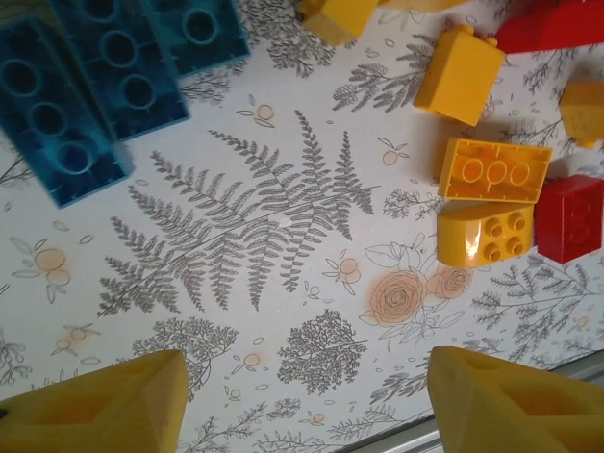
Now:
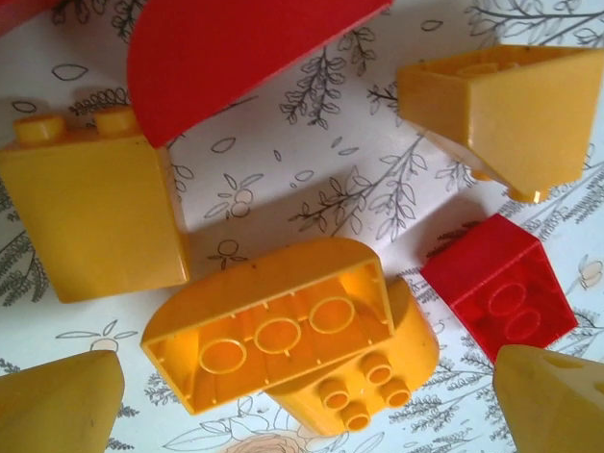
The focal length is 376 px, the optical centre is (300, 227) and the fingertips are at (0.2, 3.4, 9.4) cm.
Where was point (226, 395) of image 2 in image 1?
[463, 194]
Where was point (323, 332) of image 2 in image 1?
[512, 182]
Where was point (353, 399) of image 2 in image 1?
[497, 240]
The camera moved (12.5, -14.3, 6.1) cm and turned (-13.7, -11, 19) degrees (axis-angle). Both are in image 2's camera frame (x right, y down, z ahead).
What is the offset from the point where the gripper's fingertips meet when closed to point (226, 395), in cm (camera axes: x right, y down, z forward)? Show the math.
In image 1: (463, 194)
Lens distortion: small
Corrected for the turn = (463, 194) rotated by (13.7, 11, -19) degrees = (532, 15)
Shift in y = 15 - 395 = -380 px
Pixels from centre = 15 - 227 = -212 px
Depth = (focal length * move down - pixels from centre * move ahead) / shift = (376 * (-14.3) - (-212) * 6.1) / (-380) = (-5376.8 - (-1293.2)) / (-380) = -4083.6 / (-380) = 10.7 cm
Right of the camera = (x - centre x) * depth / focal length = (226 - 300) * 10.7 / 376 = -2.1 cm
Down from the camera = (y - centre y) * depth / focal length = (395 - 227) * 10.7 / 376 = 4.8 cm
Offset = (right, down, depth) - fingertips = (-2.1, 4.8, 10.7) - (0.2, 3.4, 9.4) = (-2.3, 1.4, 1.3) cm
Between the fingers? no
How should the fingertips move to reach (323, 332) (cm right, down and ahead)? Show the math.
In image 1: (512, 182)
Lens distortion: small
Corrected for the turn = (512, 182) rotated by (13.7, 11, -19) degrees = (594, -26)
Shift in y = -26 - 332 = -358 px
Pixels from centre = -26 - 227 = -253 px
Depth = (focal length * move down - pixels from centre * move ahead) / shift = (376 * (-14.3) - (-253) * 6.1) / (-358) = (-5376.8 - (-1543.3)) / (-358) = -3833.5 / (-358) = 10.7 cm
Right of the camera = (x - centre x) * depth / focal length = (323 - 300) * 10.7 / 376 = 0.7 cm
Down from the camera = (y - centre y) * depth / focal length = (332 - 227) * 10.7 / 376 = 3.0 cm
Offset = (right, down, depth) - fingertips = (0.7, 3.0, 10.7) - (0.2, 3.4, 9.4) = (0.5, -0.4, 1.3) cm
Between the fingers? maybe
